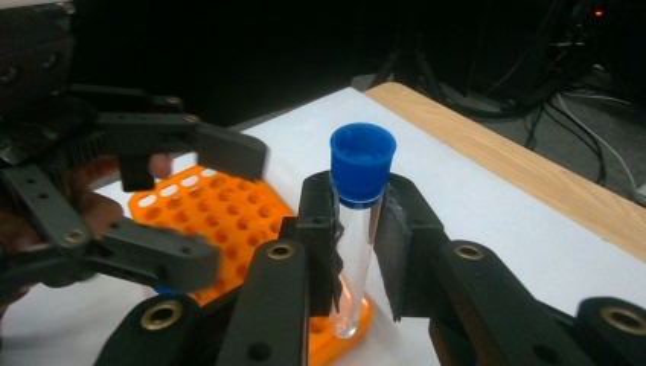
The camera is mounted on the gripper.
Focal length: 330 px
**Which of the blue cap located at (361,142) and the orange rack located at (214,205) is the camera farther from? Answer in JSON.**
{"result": "orange rack"}

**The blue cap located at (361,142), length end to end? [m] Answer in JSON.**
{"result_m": 0.021}

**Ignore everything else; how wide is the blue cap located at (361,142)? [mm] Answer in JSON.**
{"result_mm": 13}

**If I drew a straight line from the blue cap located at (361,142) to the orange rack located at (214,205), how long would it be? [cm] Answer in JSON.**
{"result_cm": 26.6}

